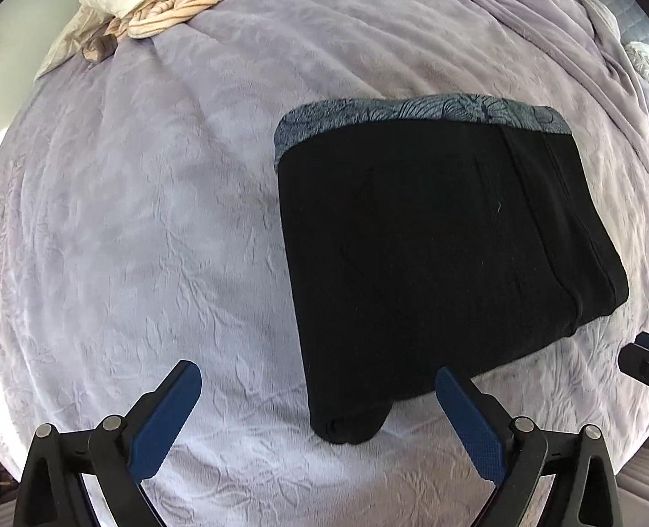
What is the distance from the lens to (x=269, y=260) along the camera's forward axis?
0.197 metres

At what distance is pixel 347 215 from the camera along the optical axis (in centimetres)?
15.4

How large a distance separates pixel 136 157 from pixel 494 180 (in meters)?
0.323

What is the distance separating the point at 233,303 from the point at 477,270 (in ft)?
0.525

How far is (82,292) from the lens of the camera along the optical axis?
7.95 inches

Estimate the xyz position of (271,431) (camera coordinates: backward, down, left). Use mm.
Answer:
(-169, 117, 36)

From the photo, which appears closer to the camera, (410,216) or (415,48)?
(410,216)

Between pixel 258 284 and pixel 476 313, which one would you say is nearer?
pixel 476 313

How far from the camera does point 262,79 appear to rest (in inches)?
9.40

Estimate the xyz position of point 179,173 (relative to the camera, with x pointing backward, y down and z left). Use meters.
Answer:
(-0.227, -0.086, 0.132)

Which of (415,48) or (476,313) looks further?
(415,48)

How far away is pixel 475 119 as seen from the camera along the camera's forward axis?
0.534 feet

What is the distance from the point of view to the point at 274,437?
0.168m

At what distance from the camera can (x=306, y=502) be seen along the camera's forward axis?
0.506 feet

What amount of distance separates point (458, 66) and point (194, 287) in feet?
1.109

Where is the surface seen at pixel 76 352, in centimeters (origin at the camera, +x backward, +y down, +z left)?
(-18.9, 8.4, 24.7)

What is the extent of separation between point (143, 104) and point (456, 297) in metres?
0.373

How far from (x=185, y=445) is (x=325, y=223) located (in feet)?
0.647

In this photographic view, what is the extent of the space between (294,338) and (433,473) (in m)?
0.147

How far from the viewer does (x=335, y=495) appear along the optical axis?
15.5 cm

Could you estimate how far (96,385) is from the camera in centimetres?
18.7
